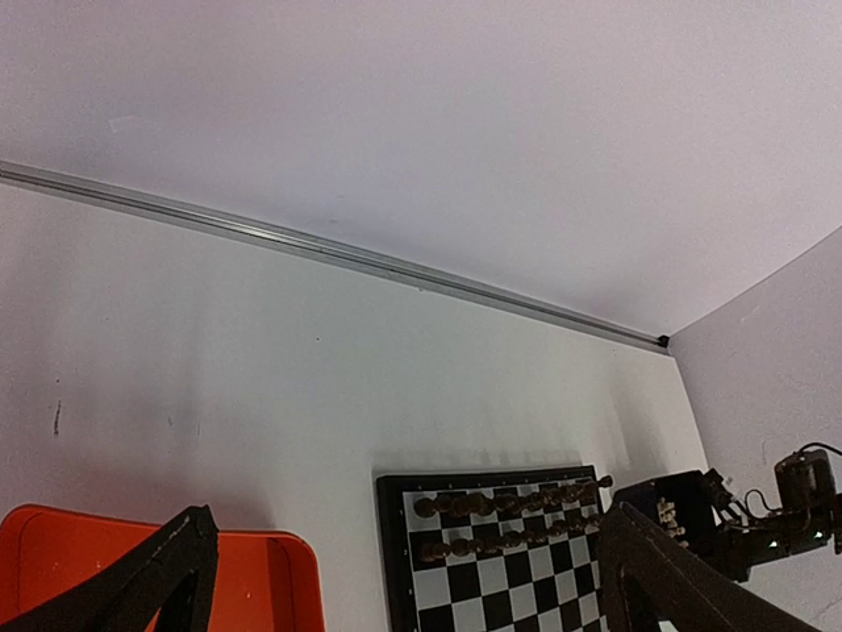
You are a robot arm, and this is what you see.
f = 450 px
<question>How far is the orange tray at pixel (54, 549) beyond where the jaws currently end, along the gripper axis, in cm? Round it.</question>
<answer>4 centimetres</answer>
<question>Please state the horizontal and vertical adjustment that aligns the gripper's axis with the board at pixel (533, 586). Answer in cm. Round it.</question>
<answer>right 11 centimetres and down 29 centimetres</answer>
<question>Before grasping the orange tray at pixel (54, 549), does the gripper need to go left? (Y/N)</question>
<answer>Y</answer>
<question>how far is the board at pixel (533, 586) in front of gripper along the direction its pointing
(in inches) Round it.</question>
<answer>6 inches</answer>
